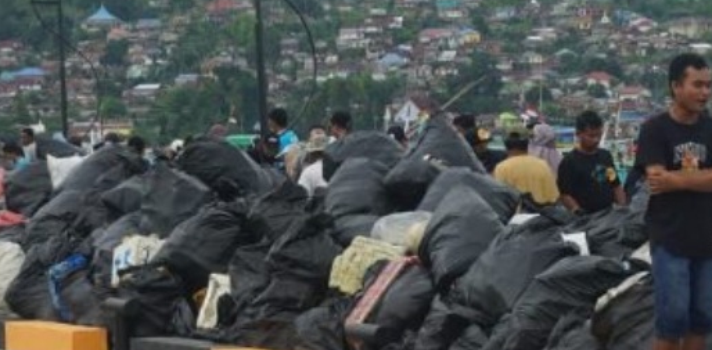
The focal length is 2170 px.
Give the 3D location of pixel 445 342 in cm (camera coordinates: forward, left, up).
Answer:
(894, -37, -69)

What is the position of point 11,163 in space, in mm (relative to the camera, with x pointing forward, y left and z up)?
(18654, 2962, 95)

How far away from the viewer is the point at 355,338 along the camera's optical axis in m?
8.89

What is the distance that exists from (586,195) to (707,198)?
5358 millimetres

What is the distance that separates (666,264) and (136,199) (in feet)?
20.9

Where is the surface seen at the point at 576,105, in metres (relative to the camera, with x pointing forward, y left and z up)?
(59.50, -6.04, 1.89)

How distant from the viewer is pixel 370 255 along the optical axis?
10031 millimetres

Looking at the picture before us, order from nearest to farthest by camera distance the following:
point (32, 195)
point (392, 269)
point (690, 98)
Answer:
point (690, 98)
point (392, 269)
point (32, 195)

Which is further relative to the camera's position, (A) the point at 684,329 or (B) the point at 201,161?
(B) the point at 201,161

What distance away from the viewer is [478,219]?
9622 mm

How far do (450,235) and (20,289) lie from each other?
146 inches

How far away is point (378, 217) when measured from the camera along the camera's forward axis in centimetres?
1147

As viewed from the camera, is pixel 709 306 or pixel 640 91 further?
pixel 640 91

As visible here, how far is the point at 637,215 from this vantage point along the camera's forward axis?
30.1 ft

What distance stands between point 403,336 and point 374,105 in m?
57.3

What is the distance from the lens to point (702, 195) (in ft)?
23.6

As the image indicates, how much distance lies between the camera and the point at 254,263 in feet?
35.0

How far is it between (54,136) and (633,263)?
15425mm

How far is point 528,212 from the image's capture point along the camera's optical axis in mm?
11395

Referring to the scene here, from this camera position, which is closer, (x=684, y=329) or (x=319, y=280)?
(x=684, y=329)

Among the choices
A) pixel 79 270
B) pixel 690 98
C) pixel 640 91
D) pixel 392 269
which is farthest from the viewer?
pixel 640 91

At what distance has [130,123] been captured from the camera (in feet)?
226

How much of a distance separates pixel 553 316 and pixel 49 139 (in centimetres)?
1398
